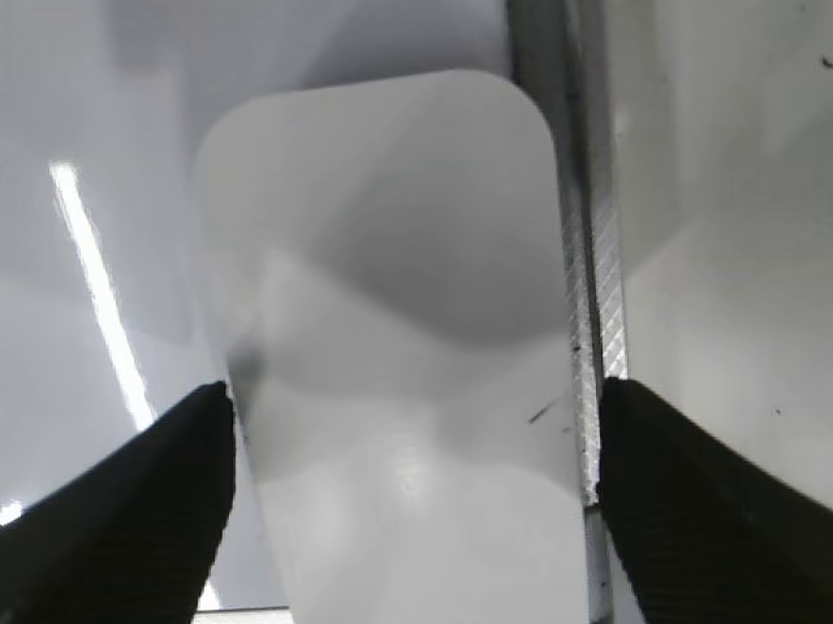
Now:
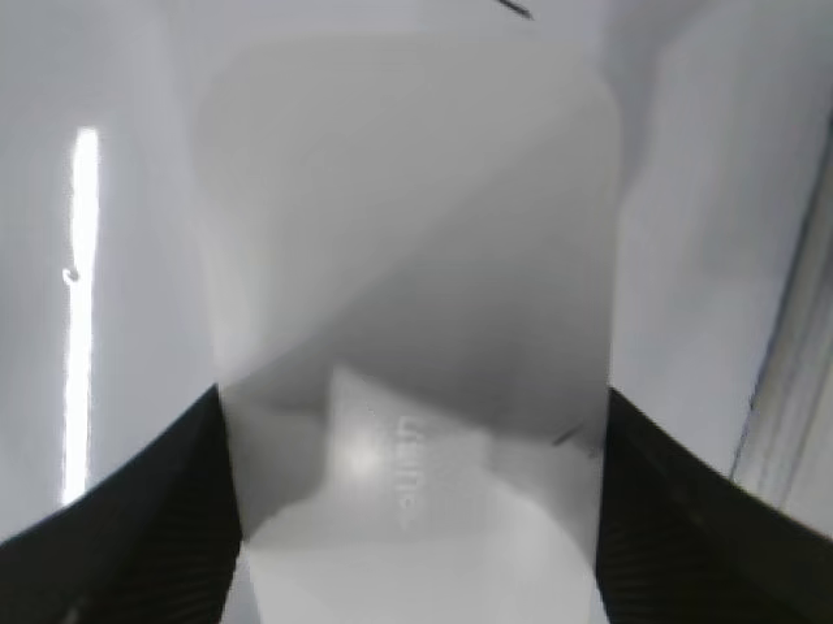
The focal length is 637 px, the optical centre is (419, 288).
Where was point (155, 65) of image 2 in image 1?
out of view
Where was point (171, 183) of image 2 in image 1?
out of view
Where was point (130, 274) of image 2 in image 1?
out of view
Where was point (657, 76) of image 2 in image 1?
out of view
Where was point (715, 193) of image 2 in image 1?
out of view
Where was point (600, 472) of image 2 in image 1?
on the gripper
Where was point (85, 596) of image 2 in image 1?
on the gripper
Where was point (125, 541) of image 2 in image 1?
on the gripper
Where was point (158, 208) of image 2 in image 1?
out of view
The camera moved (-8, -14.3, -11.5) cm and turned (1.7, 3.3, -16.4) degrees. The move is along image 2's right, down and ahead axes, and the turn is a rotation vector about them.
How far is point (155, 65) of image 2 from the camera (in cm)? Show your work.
Same point in image 1: out of view, so can't triangulate
Depth ≈ 21.4 cm
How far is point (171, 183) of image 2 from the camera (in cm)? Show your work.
Same point in image 1: out of view, so can't triangulate
Depth ≈ 22.4 cm
